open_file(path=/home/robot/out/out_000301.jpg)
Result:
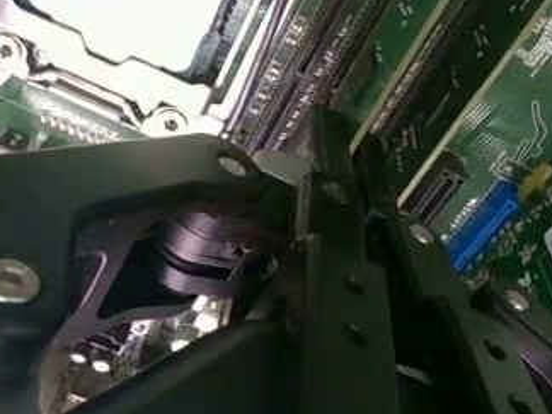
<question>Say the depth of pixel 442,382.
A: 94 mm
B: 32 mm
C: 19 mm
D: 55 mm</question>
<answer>A</answer>
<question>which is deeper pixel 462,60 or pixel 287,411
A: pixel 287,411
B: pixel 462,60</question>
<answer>B</answer>
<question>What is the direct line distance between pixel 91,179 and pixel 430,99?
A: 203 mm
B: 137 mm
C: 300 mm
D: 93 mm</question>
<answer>D</answer>
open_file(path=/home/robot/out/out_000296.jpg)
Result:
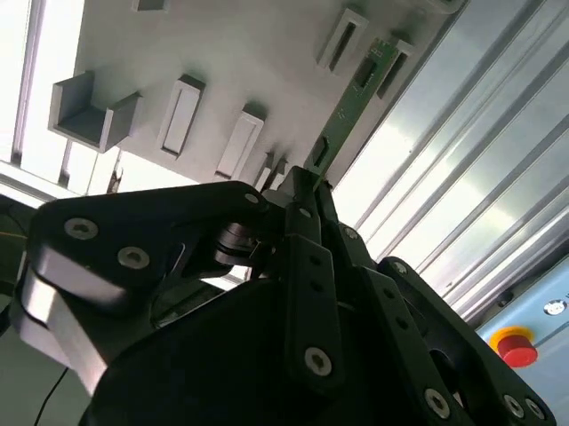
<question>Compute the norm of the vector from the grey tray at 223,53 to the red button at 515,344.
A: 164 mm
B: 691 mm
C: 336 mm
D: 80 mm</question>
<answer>C</answer>
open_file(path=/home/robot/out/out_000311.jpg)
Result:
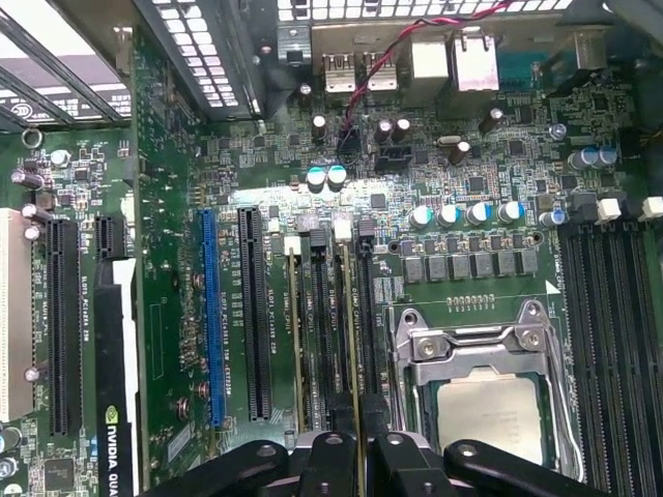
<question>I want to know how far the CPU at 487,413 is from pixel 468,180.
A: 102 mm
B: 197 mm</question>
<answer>A</answer>
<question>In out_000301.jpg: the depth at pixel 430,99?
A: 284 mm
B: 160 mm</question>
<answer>B</answer>
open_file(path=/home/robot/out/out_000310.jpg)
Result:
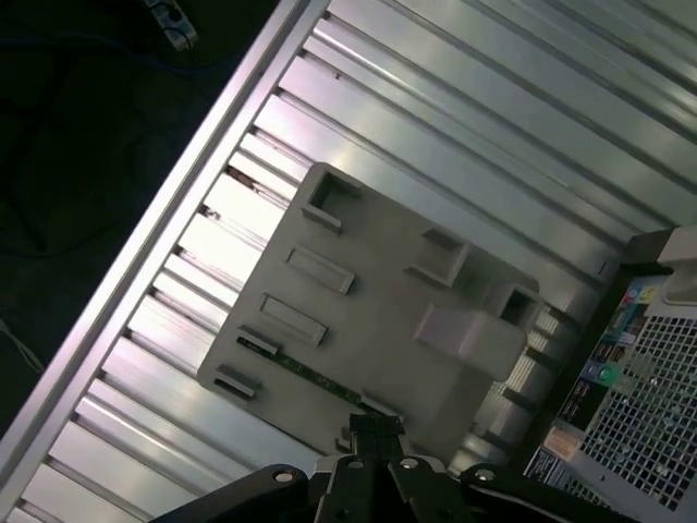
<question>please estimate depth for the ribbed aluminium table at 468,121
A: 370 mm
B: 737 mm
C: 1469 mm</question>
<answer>A</answer>
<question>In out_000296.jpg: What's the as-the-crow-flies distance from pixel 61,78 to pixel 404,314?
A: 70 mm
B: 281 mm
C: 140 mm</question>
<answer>B</answer>
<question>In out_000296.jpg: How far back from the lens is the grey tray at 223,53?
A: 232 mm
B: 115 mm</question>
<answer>A</answer>
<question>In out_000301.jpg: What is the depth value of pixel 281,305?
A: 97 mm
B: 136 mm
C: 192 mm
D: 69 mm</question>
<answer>A</answer>
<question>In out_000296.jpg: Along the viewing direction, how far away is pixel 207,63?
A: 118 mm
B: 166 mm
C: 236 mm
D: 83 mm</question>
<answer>C</answer>
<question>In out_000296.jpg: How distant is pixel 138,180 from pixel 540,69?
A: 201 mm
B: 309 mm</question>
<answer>B</answer>
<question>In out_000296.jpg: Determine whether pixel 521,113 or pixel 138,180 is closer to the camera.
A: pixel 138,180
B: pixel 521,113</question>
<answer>B</answer>
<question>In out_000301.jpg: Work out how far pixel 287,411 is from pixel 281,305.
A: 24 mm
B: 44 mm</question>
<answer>A</answer>
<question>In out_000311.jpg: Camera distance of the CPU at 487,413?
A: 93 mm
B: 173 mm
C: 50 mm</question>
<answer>B</answer>
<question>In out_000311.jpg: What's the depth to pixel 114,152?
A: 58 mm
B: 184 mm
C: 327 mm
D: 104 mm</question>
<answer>B</answer>
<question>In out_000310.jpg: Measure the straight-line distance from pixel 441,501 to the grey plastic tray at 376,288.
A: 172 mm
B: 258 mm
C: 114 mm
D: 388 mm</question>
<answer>B</answer>
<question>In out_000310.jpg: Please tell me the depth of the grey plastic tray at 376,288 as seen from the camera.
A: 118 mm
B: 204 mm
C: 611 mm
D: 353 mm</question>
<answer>D</answer>
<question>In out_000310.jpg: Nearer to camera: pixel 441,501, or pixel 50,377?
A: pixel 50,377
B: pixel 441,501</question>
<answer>B</answer>
